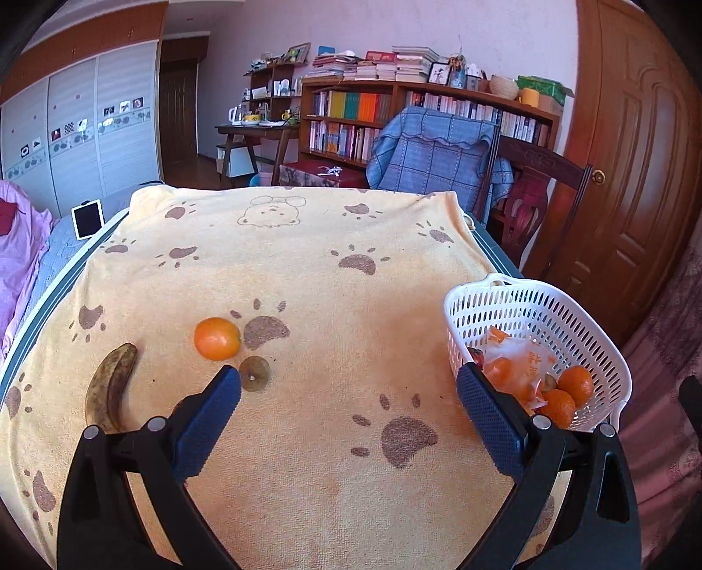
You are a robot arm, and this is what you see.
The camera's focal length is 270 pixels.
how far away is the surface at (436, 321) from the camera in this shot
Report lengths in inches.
about 11.0 in
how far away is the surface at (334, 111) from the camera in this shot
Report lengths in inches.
about 60.6 in
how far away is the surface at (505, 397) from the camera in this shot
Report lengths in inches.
about 3.1 in
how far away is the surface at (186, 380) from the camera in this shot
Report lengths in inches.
about 7.6 in
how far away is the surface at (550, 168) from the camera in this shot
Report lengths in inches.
about 27.3 in
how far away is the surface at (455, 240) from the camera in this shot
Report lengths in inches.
about 16.7 in
